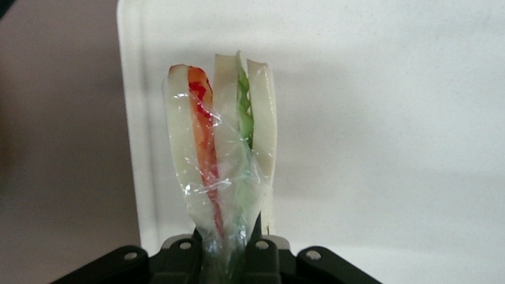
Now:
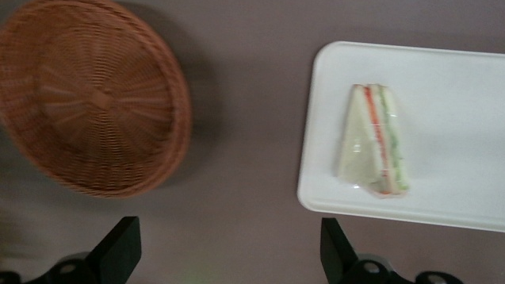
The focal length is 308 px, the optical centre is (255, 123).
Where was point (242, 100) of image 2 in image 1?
[28, 92]
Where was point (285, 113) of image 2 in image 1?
[100, 116]
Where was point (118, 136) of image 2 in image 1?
out of view
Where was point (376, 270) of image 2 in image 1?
on the gripper
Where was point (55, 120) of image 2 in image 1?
out of view
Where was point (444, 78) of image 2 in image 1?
[381, 41]
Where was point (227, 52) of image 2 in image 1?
out of view
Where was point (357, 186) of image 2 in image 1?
hidden
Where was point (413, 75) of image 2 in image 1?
[317, 38]
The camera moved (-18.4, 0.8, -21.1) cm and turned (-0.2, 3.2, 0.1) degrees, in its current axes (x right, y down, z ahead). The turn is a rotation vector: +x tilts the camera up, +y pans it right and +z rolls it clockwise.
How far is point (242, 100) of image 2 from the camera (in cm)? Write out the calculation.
Same point in image 1: (28, 92)
Lens distortion: small
With the camera's turn undone = (28, 92) rotated by (0.2, -3.2, -0.1) degrees = (0, 90)
Parallax in x = 0 − 242 = -242 px
Pixels from centre = 0 − 255 = -255 px
Depth = (focal length × move right − pixels from centre × move ahead) ÷ parallax = (308 × (-18.4) − (-255) × (-21.1)) ÷ (-242) = (-5667.2 − 5380.5) ÷ (-242) = -11047.7 ÷ (-242) = 45.7 cm
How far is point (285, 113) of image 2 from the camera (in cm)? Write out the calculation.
Same point in image 1: (100, 116)
Lens distortion: small
With the camera's turn undone = (100, 116) rotated by (0.2, -3.2, -0.1) degrees = (78, 115)
Parallax in x = 78 − 285 = -207 px
Pixels from centre = 78 − 255 = -177 px
Depth = (focal length × move right − pixels from centre × move ahead) ÷ parallax = (308 × (-18.4) − (-177) × (-21.1)) ÷ (-207) = (-5667.2 − 3734.7) ÷ (-207) = -9401.9 ÷ (-207) = 45.4 cm
